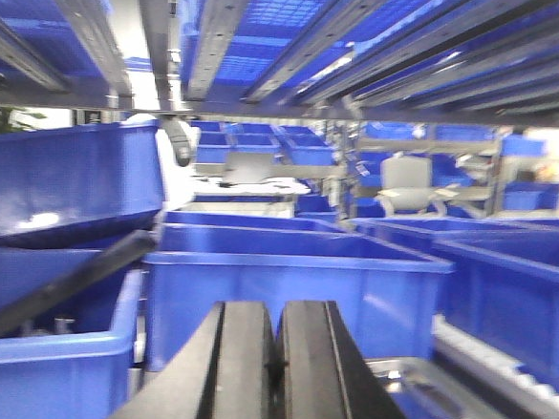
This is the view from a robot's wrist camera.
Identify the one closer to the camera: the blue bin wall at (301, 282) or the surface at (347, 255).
blue bin wall at (301, 282)
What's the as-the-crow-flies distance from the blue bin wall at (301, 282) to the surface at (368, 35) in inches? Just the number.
16.1
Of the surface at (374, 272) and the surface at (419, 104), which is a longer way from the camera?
surface at (419, 104)
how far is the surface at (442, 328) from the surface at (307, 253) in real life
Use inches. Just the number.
12.1
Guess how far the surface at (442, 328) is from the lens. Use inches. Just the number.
35.7
